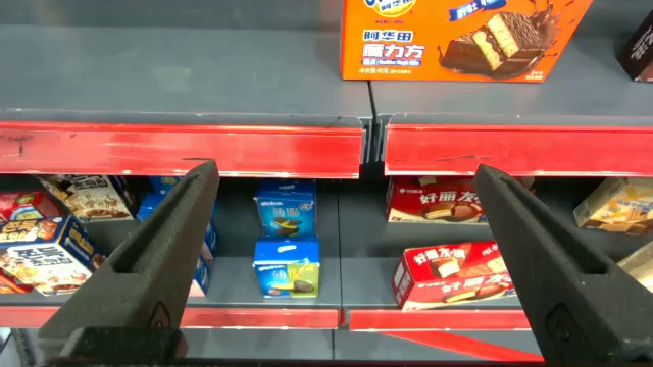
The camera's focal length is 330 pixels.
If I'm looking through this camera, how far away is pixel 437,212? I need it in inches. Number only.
25.3

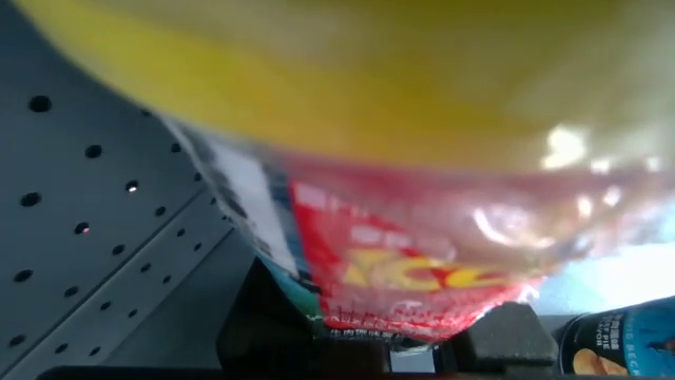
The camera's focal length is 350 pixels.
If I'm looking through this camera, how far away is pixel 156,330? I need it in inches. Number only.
8.0

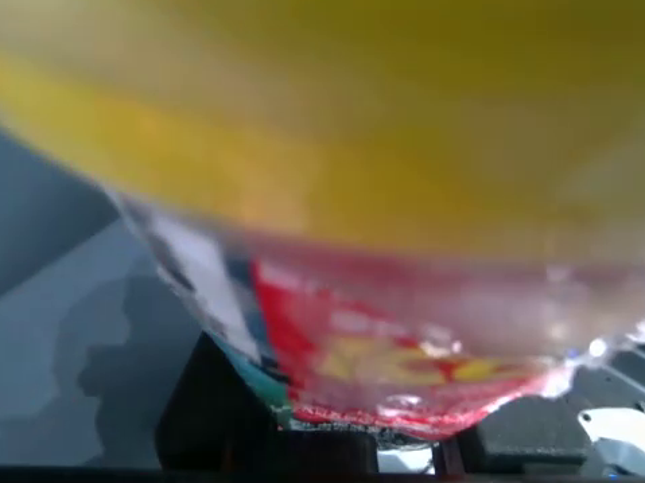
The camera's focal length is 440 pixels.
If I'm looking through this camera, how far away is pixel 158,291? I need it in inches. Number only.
8.6

